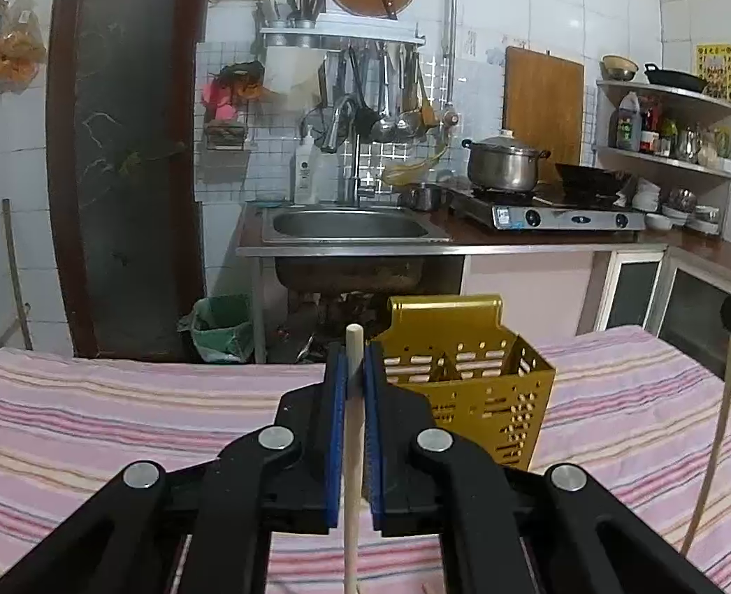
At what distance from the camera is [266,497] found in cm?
6.6

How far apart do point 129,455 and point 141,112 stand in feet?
4.57

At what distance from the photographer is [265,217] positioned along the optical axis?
128.9 cm

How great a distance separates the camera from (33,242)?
1.37 meters

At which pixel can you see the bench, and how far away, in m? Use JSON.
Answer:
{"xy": [75, 434], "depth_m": 0.357}

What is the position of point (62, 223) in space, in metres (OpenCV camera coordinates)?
(-1.197, -0.260, 1.386)

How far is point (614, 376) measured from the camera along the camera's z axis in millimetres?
525

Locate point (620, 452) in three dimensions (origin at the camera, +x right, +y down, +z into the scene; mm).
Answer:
(274, 175, 389)

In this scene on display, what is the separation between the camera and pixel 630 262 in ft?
4.36

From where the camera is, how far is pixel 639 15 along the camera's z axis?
1542 millimetres

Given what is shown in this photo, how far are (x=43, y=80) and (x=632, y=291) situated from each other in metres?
2.37

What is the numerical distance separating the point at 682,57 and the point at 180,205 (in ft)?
8.21

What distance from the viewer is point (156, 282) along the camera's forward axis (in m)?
1.58

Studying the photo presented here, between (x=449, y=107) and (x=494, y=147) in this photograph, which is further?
(x=449, y=107)

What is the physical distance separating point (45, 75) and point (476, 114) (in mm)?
1718

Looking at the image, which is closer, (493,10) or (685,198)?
(493,10)

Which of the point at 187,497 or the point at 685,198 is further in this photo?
the point at 685,198

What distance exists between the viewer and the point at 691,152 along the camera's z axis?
142.7cm

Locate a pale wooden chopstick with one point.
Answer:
[351, 476]
